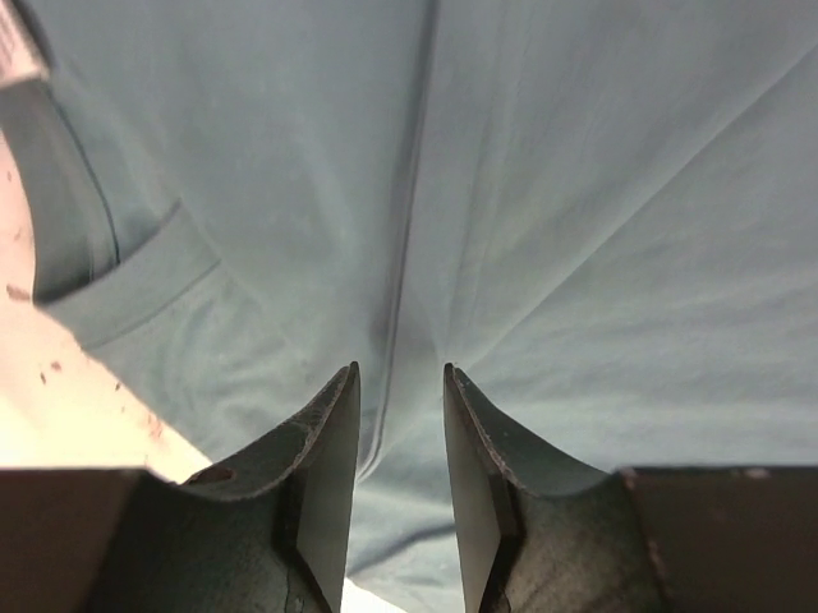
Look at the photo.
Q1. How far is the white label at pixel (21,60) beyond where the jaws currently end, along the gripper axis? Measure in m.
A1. 0.052 m

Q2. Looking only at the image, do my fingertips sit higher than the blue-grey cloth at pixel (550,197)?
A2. no

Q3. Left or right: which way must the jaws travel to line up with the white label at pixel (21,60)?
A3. left

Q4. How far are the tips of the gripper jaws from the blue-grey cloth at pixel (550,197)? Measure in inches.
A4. 2.7 in

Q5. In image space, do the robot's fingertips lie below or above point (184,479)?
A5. above

